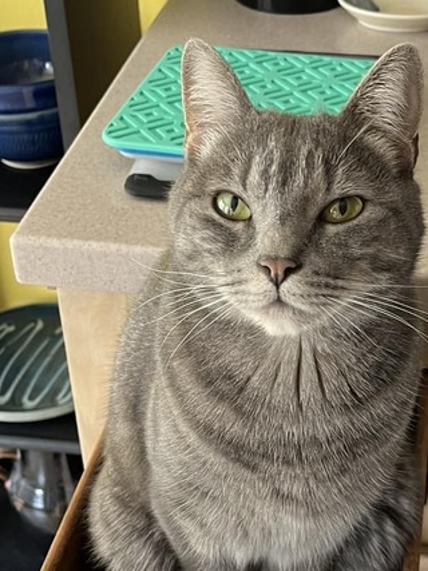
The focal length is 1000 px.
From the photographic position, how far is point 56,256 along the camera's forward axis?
0.89m

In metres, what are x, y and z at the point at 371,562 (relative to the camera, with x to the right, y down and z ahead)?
(0.15, 0.26, 0.92)

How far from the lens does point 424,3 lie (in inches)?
49.1

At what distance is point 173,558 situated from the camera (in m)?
0.95

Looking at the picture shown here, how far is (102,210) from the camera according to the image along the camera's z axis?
0.93 meters

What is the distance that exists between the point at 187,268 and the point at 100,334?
25cm

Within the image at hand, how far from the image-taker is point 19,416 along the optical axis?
1.51 meters

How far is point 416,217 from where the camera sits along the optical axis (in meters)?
0.78

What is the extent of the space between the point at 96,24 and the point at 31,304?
2.02 feet

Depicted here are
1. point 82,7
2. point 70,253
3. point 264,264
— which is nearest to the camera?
point 264,264

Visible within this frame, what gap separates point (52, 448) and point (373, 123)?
0.87 meters

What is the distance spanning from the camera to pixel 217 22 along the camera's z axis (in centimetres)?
124

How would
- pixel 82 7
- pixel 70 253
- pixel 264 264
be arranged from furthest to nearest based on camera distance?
1. pixel 82 7
2. pixel 70 253
3. pixel 264 264

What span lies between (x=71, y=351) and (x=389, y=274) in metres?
0.40

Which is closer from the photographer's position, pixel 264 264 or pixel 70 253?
pixel 264 264

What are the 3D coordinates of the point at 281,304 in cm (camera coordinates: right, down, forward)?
(5, 1, 73)

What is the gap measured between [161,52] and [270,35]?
0.13 metres

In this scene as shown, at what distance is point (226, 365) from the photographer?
31.5 inches

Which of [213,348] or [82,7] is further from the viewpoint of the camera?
[82,7]

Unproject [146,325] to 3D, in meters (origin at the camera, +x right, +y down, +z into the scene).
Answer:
(-0.06, 0.04, 0.88)

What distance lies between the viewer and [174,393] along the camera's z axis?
2.70 ft

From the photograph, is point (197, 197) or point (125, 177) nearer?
point (197, 197)

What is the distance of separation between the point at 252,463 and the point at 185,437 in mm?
59
